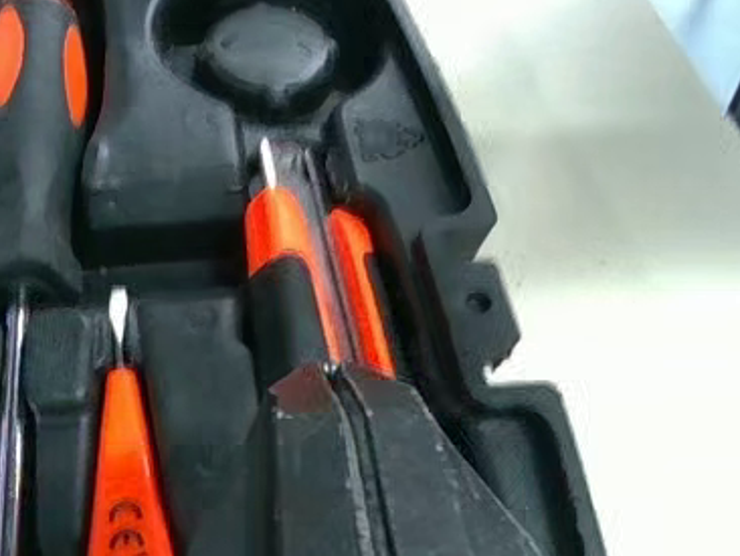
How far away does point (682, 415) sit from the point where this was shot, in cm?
Roughly 17.8 centimetres.

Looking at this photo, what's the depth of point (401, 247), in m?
Roughly 0.170 metres from the viewpoint.

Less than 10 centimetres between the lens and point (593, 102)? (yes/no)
No

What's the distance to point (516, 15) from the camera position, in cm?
24.8 centimetres from the camera.

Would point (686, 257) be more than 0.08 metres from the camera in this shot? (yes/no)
Yes

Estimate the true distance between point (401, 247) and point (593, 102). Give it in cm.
The distance is about 9.2 centimetres.

